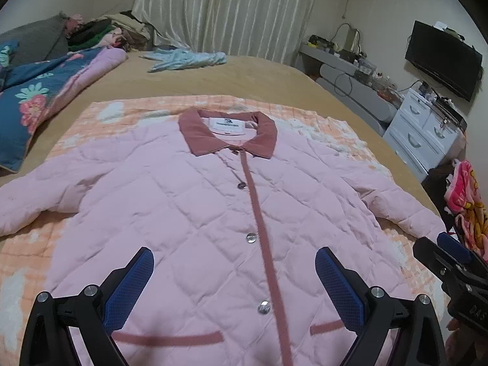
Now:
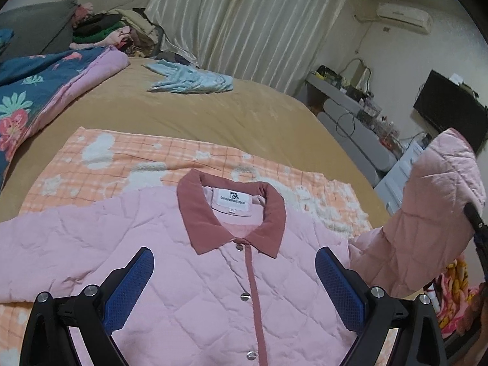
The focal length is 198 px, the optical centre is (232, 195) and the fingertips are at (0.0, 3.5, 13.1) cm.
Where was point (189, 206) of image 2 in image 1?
[188, 126]
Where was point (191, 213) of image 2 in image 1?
[191, 131]
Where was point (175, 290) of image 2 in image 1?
[175, 182]
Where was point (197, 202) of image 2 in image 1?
[195, 123]
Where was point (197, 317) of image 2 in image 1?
[194, 200]
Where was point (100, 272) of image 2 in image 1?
[110, 175]
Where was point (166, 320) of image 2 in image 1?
[165, 205]
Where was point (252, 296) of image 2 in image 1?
[249, 186]
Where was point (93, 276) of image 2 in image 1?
[104, 179]
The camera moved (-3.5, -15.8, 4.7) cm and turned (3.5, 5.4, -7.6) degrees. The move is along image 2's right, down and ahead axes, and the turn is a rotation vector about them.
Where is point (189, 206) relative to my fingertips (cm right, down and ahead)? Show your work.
Match in image 1: (188, 126)
Lens distortion: too large to triangulate
Estimated depth: about 35.9 cm
Right of the camera: about -8.0 cm
Down from the camera: about 2.0 cm
Offset = (right, down, depth) - fingertips = (-8.0, 2.0, 35.9) - (0.0, 3.5, 13.1) = (-8.0, -1.5, 22.8) cm
If I closed now, would that point be between the fingertips? no
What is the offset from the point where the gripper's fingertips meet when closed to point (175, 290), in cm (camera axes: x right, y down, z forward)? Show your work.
Match in image 1: (175, 182)
Lens distortion: too large to triangulate
Estimated depth: about 25.7 cm
Right of the camera: about -8.3 cm
Down from the camera: about 13.8 cm
Offset = (right, down, depth) - fingertips = (-8.3, 13.8, 25.7) - (0.0, 3.5, 13.1) = (-8.3, 10.3, 12.6) cm
If I closed now, would that point be between the fingertips? no
